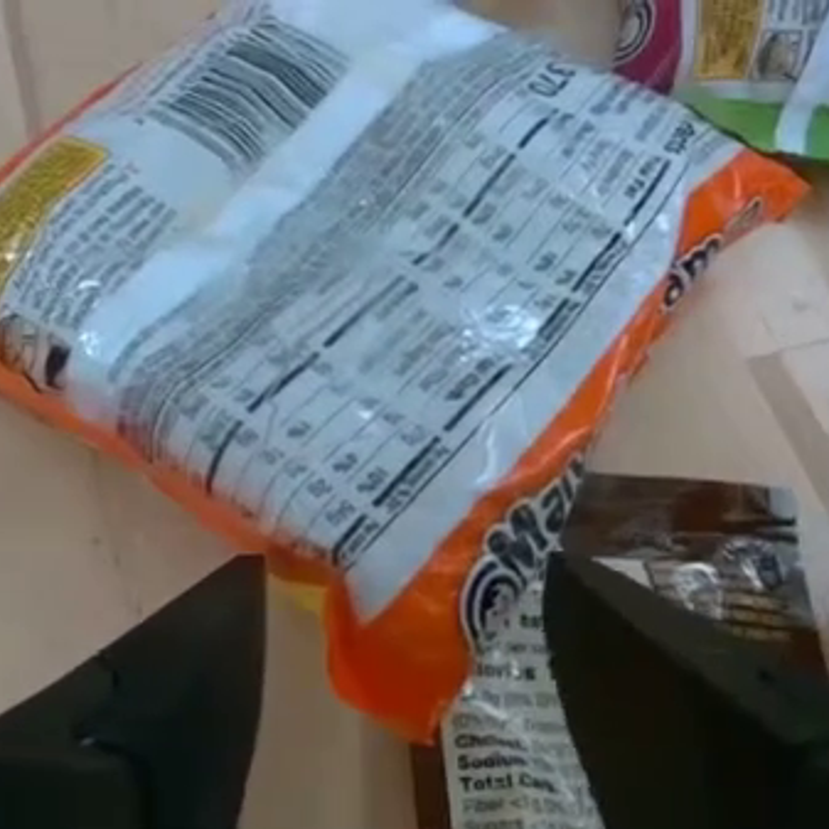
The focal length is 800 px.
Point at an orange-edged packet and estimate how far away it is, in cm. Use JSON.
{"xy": [321, 274], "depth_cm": 12.2}
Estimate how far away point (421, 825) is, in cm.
12.3
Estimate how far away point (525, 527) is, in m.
0.112
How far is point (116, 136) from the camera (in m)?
0.129
